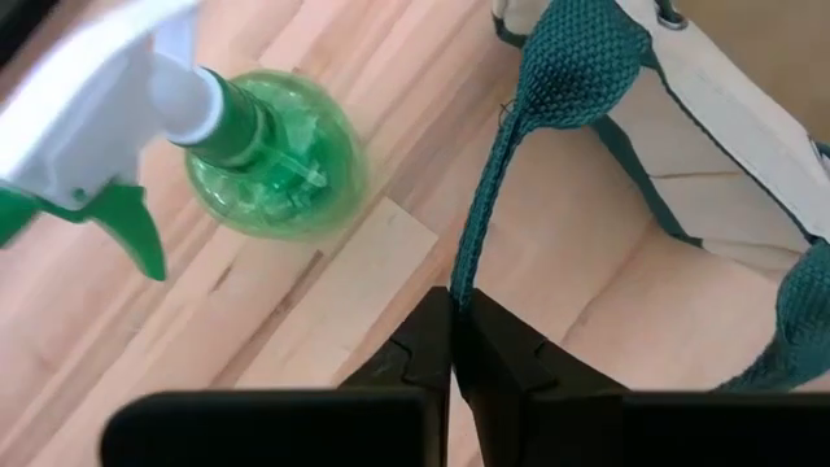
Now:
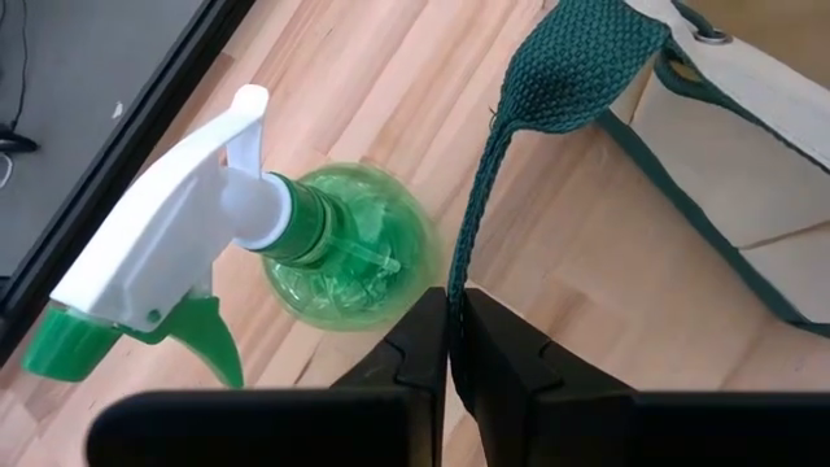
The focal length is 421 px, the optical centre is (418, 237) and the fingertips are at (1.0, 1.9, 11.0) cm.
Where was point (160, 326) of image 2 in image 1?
[85, 206]
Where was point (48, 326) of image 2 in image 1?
out of view
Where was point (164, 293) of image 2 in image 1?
[88, 174]
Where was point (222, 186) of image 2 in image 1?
[151, 72]
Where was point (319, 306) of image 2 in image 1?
[244, 211]
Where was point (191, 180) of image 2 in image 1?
[120, 60]
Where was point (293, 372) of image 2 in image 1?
[215, 273]
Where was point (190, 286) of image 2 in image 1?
[116, 171]
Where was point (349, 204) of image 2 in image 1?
[281, 113]
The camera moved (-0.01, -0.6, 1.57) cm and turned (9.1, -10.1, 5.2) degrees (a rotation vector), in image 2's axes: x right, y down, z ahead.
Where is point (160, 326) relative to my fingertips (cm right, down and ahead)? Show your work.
Match in image 1: (85, 206)
Lens distortion: small
Without the rotation = (85, 206) rotated by (-9.1, 10.1, -5.2) degrees = (192, 297)
Disparity in x = 192 - 160 = 32 px
Pixels from centre = 192 - 418 = -226 px
Depth = (focal length * move right - pixels from centre * move ahead) / disparity = (421 * (-0.01) - (-226) * 1.57) / 32 = (-4.21 - (-354.82)) / 32 = 350.61 / 32 = 11.0 cm
Right of the camera = (x - centre x) * depth / focal length = (160 - 418) * 11.0 / 421 = -6.7 cm
Down from the camera = (y - centre y) * depth / focal length = (326 - 237) * 11.0 / 421 = 2.3 cm
Offset = (right, down, depth) - fingertips = (-6.7, 2.3, 11.0) - (1.0, 1.9, 11.0) = (-7.7, 0.4, 0.0) cm
Between the fingers? no
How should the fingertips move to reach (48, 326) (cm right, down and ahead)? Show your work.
Match in image 1: out of view, so can't triangulate
Depth by eye: about 9.3 cm
Right of the camera = (x - centre x) * depth / focal length = (48 - 418) * 9.3 / 421 = -8.2 cm
Down from the camera = (y - centre y) * depth / focal length = (326 - 237) * 9.3 / 421 = 2.0 cm
Offset = (right, down, depth) - fingertips = (-8.2, 2.0, 9.3) - (1.0, 1.9, 11.0) = (-9.2, 0.1, -1.7) cm
Between the fingers? no
